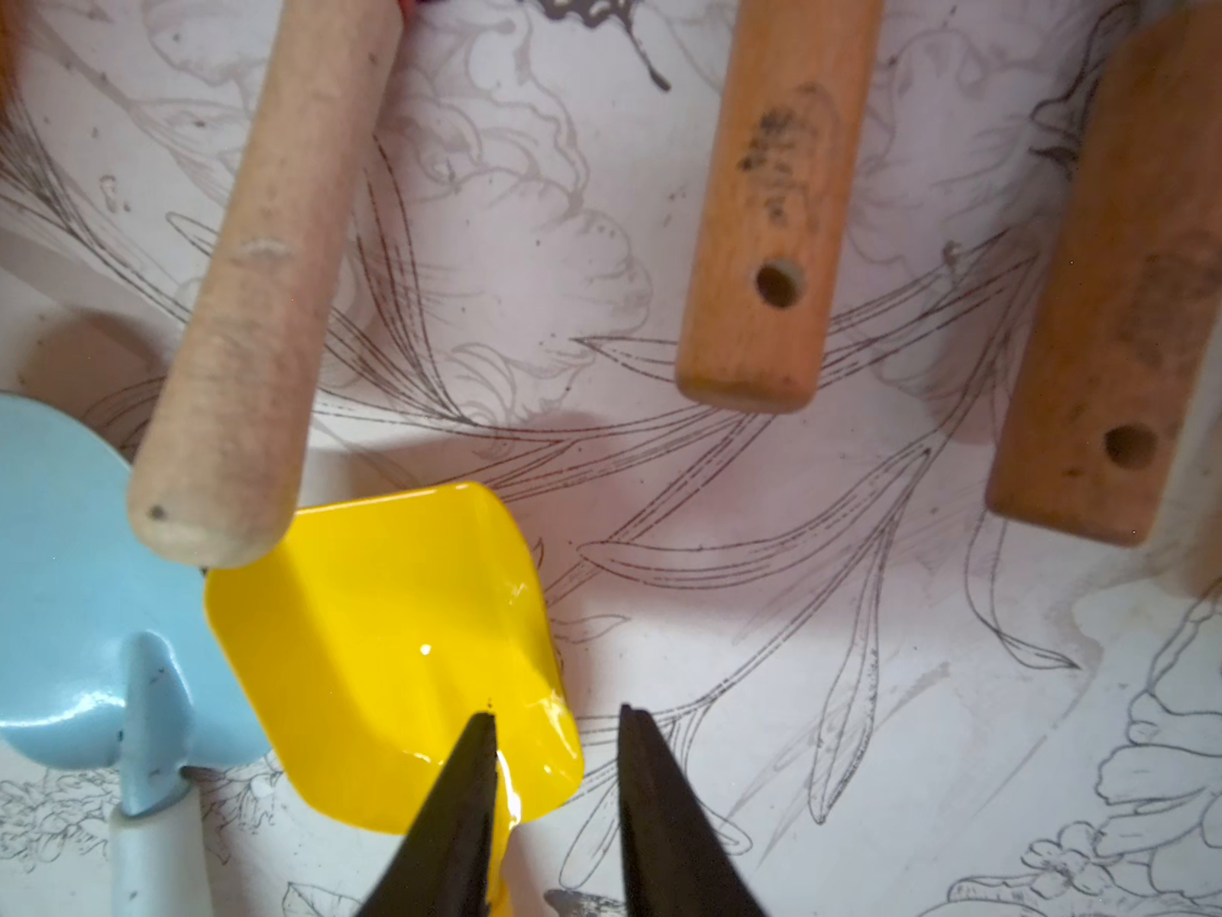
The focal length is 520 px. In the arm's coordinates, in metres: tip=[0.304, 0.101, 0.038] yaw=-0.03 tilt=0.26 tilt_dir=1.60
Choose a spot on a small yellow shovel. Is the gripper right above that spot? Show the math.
Small yellow shovel: pixel (381, 632)
Where the gripper would land: (564, 645)
Gap right in the picture ~ -0.043 m
Gap up in the picture ~ 0.004 m
Picture right, in the arm's axes = (cos(yaw), sin(yaw)) = (cos(-0.03), sin(-0.03)) = (1.000, -0.030)
Picture up, in the arm's axes = (-sin(yaw), cos(yaw)) = (0.030, 1.000)
Move = gap right * picture right + gap up * picture up = -0.043 * (1.000, -0.030) + 0.004 * (0.030, 1.000) = (-0.043, 0.005) m
New position = tip + move = (0.304, 0.101) + (-0.043, 0.005) = (0.261, 0.106) m
Distance to move = sqrt((-0.043)**2 + 0.005**2) = 0.043 m
Lined up (within 0.02 m)? 0.043 >= 0.02, so no
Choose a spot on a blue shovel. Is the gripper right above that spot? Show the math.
Blue shovel: pixel (101, 679)
Where the gripper would land: (564, 645)
Gap right in the picture ~ -0.112 m
Gap up in the picture ~ -0.008 m
Picture right, in the arm's axes = (cos(yaw), sin(yaw)) = (cos(-0.03), sin(-0.03)) = (1.000, -0.030)
Picture up, in the arm's axes = (-sin(yaw), cos(yaw)) = (0.030, 1.000)
Move = gap right * picture right + gap up * picture up = -0.112 * (1.000, -0.030) + (-0.008) * (0.030, 1.000) = (-0.112, -0.005) m
New position = tip + move = (0.304, 0.101) + (-0.112, -0.005) = (0.192, 0.096) m
Distance to move = sqrt((-0.112)**2 + (-0.005)**2) = 0.112 m
Lined up (within 0.02 m)? 0.112 >= 0.02, so no
